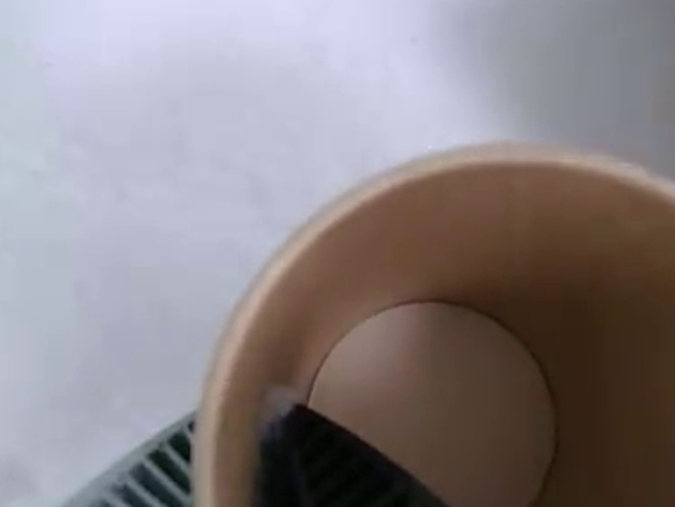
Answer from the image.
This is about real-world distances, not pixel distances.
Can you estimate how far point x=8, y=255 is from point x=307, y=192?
66 mm
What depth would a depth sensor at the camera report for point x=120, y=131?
173 mm
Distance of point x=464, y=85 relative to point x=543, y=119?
17 mm
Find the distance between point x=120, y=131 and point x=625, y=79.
105 mm
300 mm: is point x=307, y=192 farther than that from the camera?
No
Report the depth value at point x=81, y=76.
175 mm
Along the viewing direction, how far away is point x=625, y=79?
167 mm
